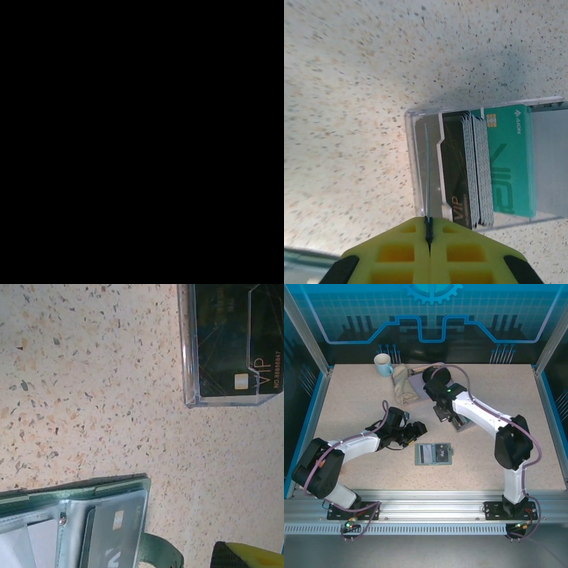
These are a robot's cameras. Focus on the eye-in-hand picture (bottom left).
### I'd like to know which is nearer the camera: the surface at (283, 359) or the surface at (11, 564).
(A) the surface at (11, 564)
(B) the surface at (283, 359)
(A)

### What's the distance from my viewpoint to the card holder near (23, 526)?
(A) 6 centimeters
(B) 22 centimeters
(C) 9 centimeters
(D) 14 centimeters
(D)

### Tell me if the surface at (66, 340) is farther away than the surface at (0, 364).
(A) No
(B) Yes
(B)

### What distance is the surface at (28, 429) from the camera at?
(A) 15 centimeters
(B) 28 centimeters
(A)

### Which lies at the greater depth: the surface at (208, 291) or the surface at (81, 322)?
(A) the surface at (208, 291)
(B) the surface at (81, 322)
(A)

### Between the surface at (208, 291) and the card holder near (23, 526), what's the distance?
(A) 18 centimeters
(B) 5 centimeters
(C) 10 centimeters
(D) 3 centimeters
(A)

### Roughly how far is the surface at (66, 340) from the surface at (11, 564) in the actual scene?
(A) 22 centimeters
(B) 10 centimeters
(B)

